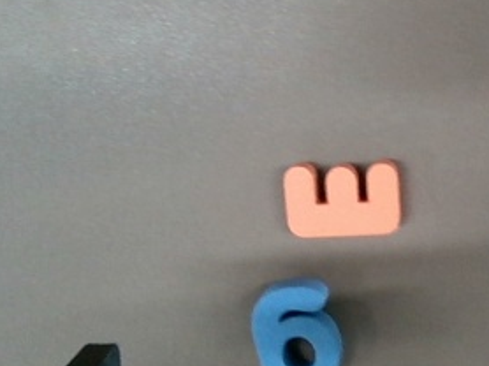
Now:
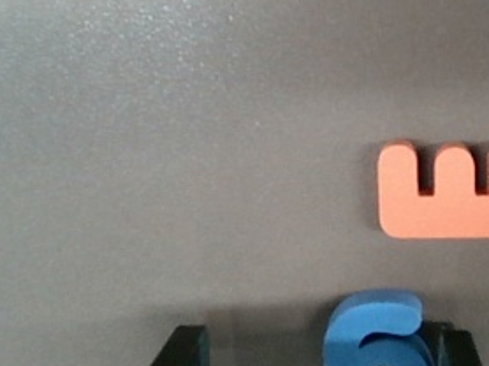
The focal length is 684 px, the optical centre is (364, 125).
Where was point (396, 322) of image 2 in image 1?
[307, 302]
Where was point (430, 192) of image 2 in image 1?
[324, 202]
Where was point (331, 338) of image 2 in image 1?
[257, 317]
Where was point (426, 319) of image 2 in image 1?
[331, 298]
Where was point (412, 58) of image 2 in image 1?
[309, 102]
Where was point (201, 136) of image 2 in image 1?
[155, 165]
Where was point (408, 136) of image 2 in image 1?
[310, 159]
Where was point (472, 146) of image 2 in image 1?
[357, 166]
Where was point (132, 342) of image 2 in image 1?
[109, 325]
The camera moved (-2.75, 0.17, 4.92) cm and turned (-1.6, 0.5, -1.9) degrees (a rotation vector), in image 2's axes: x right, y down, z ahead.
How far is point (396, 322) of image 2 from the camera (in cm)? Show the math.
Match in image 1: (307, 302)
Lens distortion: small
Without the rotation = (307, 302) rotated by (1.6, -0.5, 1.9) degrees = (296, 280)
Disparity in x = 296 − 396 = -100 px
Pixels from centre = 296 − 364 = -68 px
Depth = (focal length × move right − pixels from centre × move ahead) ÷ disparity = (684 × (-2.75) − (-68) × 4.92) ÷ (-100) = (-1881 − (-334.56)) ÷ (-100) = -1546.44 ÷ (-100) = 15.5 cm
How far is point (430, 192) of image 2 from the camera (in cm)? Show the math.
Match in image 1: (324, 202)
Lens distortion: small
Without the rotation = (324, 202) rotated by (1.6, -0.5, 1.9) degrees = (316, 181)
Disparity in x = 316 − 430 = -114 px
Pixels from centre = 316 − 364 = -48 px
Depth = (focal length × move right − pixels from centre × move ahead) ÷ disparity = (684 × (-2.75) − (-48) × 4.92) ÷ (-114) = (-1881 − (-236.16)) ÷ (-114) = -1644.84 ÷ (-114) = 14.4 cm
